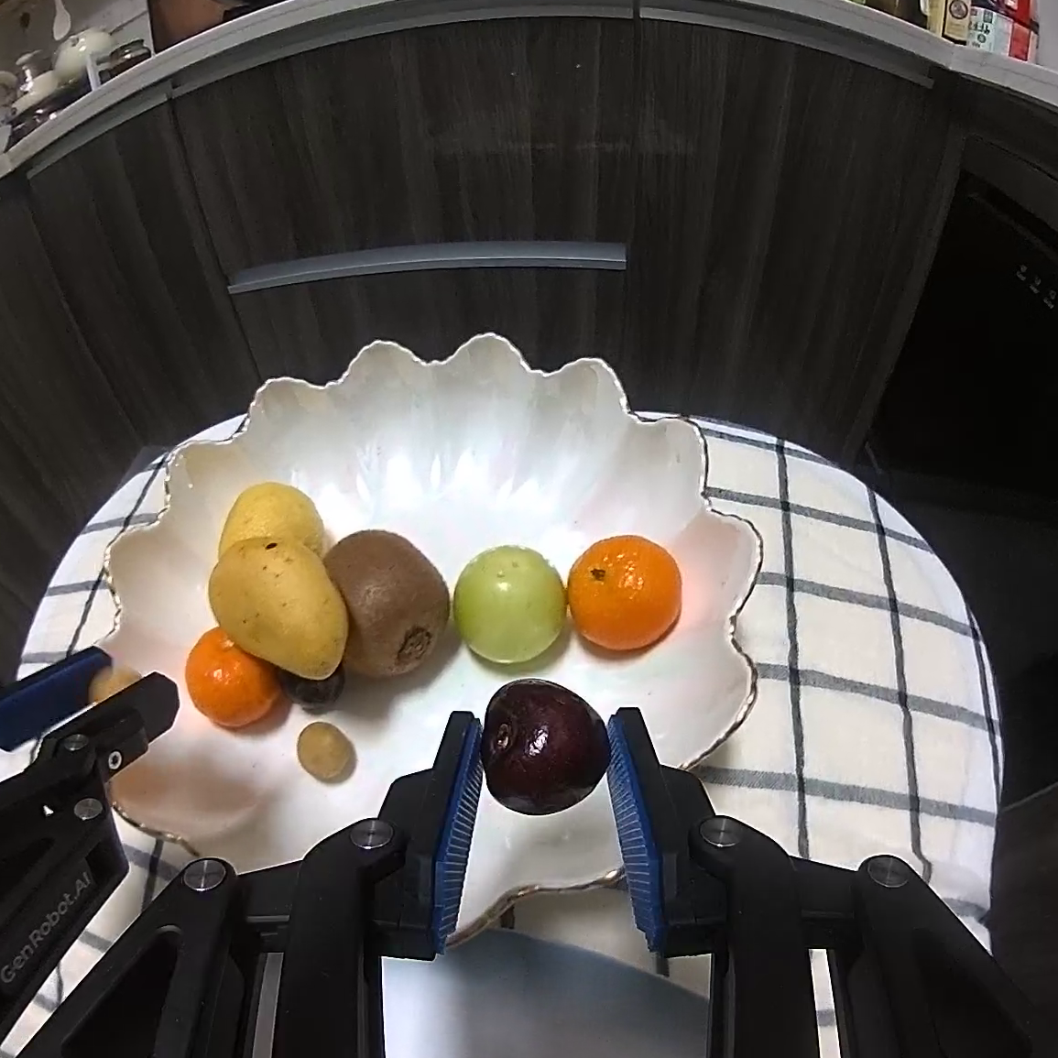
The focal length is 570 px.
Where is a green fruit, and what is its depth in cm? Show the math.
Position in the image: (508, 604)
Edges: (510, 545), (510, 666)
Span in the image = 666 - 545 = 121 px
Physical span: about 5.0 cm
Distance = focal length * physical span / span in the image = 570 * 5.0 / 121 = 23.6 cm
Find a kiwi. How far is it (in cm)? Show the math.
Position in the image: (387, 604)
Edges: (377, 530), (406, 674)
Span in the image = sqrt((406 - 377)^2 + (674 - 530)^2) = 147 px
Physical span: about 6.1 cm
Distance = focal length * physical span / span in the image = 570 * 6.1 / 147 = 23.7 cm
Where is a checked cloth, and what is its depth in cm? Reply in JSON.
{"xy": [854, 608], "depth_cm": 26.7}
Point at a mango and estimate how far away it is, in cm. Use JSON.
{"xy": [278, 604], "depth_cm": 18.3}
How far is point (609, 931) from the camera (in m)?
0.190
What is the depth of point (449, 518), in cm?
30.2
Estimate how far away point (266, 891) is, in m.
0.064
